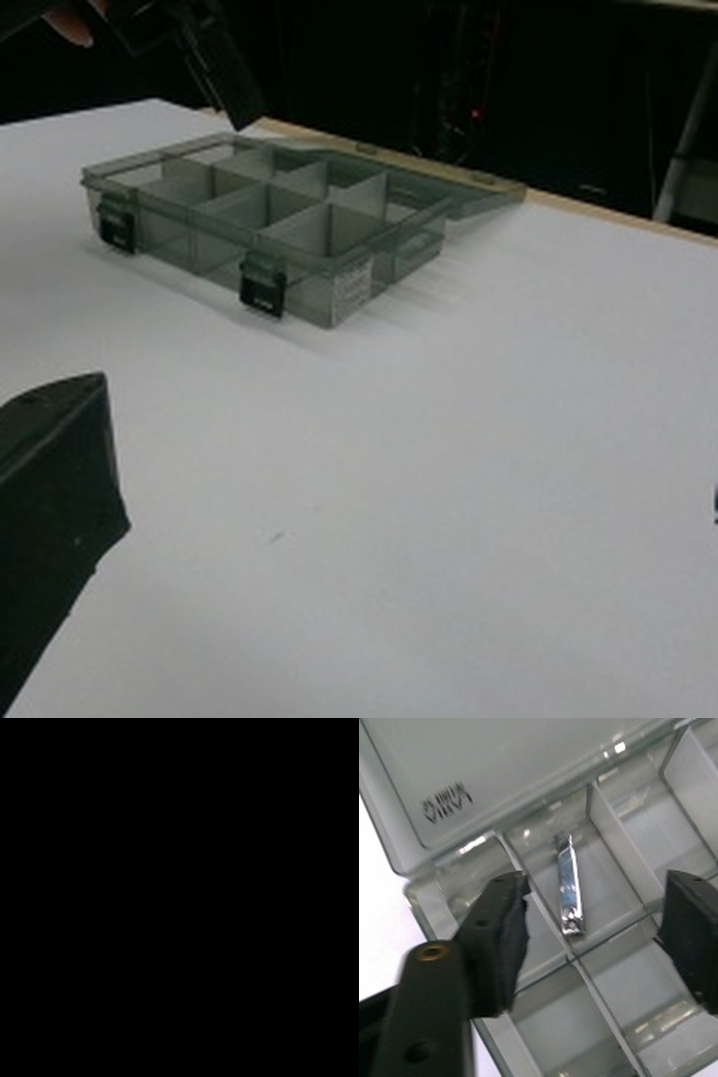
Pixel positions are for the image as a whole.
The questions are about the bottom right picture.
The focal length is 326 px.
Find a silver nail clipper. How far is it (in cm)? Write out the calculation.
Position in the image: (570, 886)
Edges: (566, 836), (573, 934)
Size in the image = √((573 − 566)² + (934 − 836)²) = 98 px
Actual size ≈ 5.4 cm
Depth = focal length × actual size / size in the image = 326 × 5.4 / 98 = 18.0 cm
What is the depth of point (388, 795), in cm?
17.0
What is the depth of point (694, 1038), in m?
0.170
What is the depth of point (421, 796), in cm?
16.9
